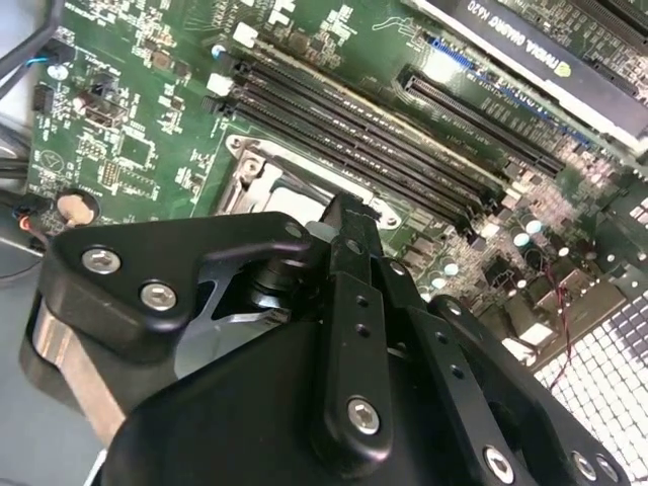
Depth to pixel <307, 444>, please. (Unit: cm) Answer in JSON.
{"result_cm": 6.1}
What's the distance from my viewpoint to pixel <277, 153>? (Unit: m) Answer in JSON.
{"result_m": 0.204}
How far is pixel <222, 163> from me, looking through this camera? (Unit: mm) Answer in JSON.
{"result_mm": 210}
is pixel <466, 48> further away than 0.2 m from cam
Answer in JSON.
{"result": false}
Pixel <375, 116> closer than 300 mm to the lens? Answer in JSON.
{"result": true}
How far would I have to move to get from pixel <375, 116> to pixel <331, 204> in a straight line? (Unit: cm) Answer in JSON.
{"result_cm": 6.1}
